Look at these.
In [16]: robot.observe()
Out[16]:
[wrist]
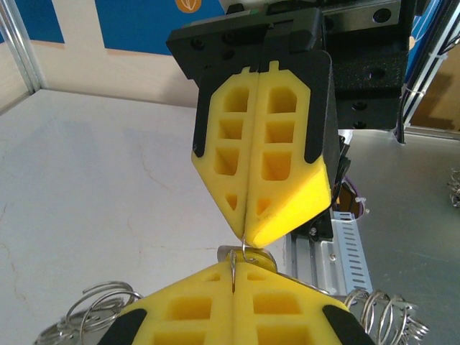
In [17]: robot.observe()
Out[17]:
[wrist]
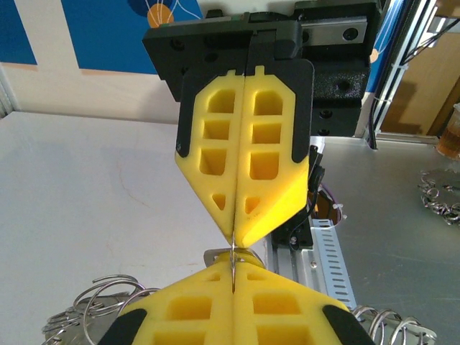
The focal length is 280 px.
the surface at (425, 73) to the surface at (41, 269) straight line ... 42.4 inches
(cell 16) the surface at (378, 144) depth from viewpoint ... 27.5 inches
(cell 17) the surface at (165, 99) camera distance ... 30.5 inches
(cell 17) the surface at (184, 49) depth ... 5.1 inches
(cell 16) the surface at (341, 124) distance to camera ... 5.8 inches
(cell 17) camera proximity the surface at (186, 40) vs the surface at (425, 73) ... The surface at (186, 40)
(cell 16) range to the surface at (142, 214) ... 19.4 inches
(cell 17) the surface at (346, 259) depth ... 18.4 inches
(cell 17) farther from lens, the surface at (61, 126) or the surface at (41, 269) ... The surface at (61, 126)
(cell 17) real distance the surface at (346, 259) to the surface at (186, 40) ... 17.8 inches
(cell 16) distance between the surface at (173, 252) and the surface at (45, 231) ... 8.5 inches
